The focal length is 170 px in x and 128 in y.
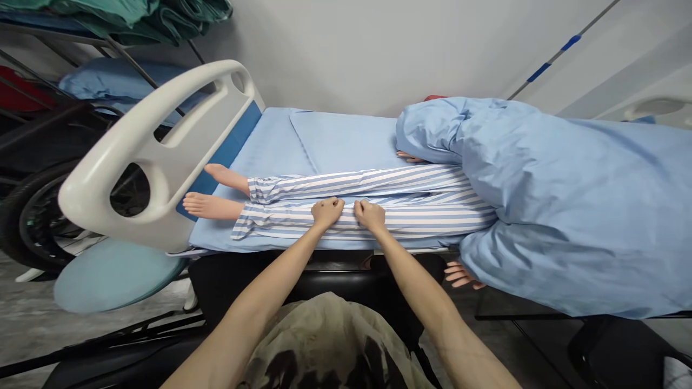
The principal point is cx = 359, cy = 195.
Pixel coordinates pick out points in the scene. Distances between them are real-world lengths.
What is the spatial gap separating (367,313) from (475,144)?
25.76 inches

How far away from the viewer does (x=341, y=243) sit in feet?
1.698

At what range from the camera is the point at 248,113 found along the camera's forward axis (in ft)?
2.351

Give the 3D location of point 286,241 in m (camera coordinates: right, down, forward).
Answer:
(-0.216, 0.181, 0.498)

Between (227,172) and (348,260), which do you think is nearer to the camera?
(227,172)

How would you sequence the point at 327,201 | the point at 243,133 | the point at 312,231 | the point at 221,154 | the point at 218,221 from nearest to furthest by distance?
the point at 312,231
the point at 327,201
the point at 218,221
the point at 221,154
the point at 243,133

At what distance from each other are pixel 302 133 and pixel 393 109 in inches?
32.34

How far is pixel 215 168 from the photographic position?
1.402ft

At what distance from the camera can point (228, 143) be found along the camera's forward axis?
60.8cm

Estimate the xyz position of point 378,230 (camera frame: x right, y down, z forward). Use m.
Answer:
(0.049, 0.114, 0.418)

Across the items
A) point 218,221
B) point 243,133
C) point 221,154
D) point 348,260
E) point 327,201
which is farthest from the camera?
point 348,260

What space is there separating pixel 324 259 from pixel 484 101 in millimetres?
1240

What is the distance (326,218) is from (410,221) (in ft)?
0.786

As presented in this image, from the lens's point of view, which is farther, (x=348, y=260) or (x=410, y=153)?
(x=348, y=260)

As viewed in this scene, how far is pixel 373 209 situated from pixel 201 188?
0.512m

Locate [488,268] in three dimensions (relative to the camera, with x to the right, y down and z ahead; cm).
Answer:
(33.1, 24.7, 43.0)

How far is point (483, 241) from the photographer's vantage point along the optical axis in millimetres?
458

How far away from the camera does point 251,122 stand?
2.462 ft

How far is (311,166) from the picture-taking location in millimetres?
667

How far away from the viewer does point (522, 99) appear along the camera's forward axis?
1030 mm

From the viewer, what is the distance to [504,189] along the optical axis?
0.408 meters

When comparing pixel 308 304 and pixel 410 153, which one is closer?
pixel 308 304

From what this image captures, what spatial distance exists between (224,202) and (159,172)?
6.29 inches
